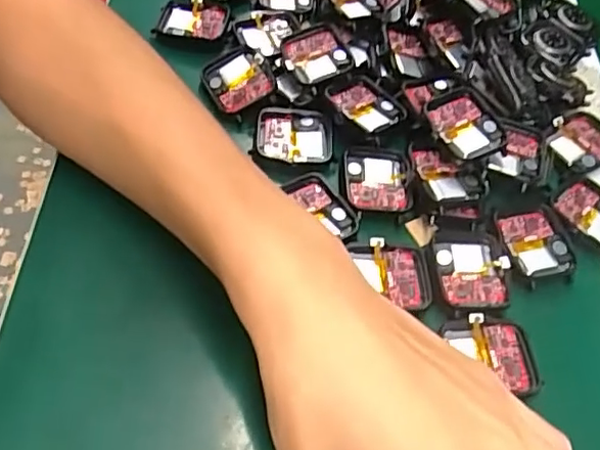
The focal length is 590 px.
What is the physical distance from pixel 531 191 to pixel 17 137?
1194 millimetres

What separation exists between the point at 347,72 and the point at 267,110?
0.172 ft

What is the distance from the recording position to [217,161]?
0.833 ft

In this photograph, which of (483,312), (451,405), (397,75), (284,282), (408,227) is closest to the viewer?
(451,405)

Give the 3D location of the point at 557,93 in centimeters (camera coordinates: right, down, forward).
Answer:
(15.9, -8.2, 36.9)

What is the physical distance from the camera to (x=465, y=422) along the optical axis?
202 millimetres

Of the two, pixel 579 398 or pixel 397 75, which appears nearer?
pixel 579 398

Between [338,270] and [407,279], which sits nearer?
[338,270]

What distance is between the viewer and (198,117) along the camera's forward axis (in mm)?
275

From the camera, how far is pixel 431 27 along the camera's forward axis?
14.46 inches

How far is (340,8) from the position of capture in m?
0.379

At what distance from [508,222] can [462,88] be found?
80 mm

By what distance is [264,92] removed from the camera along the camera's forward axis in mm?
340

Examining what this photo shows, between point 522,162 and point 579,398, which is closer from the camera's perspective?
point 579,398

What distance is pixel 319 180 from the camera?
12.53 inches

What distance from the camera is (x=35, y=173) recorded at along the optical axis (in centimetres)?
119.2

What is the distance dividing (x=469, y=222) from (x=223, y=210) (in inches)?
5.59

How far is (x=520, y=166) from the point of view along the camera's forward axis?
331 mm

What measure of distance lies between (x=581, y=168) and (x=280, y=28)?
0.203 metres

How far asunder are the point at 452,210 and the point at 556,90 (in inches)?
4.79

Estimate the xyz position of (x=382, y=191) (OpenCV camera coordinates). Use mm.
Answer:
(45, -18, 321)

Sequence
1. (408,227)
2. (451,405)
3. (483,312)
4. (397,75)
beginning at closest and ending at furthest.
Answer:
(451,405) → (483,312) → (408,227) → (397,75)

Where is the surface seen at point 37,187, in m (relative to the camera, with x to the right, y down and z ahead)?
(-0.527, -0.076, 1.176)
